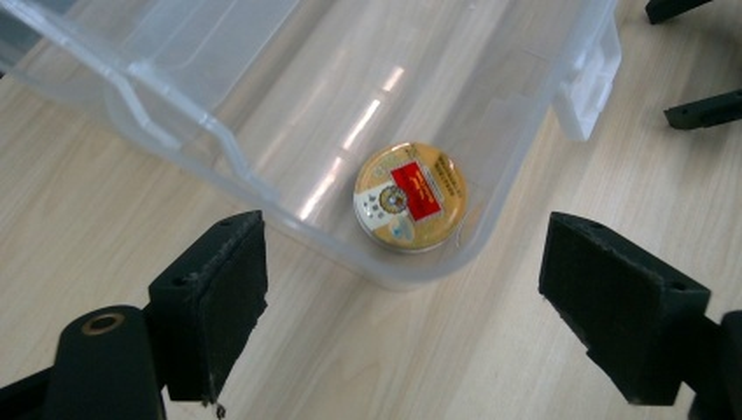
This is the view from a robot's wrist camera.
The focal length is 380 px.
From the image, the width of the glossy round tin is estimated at 69 mm.
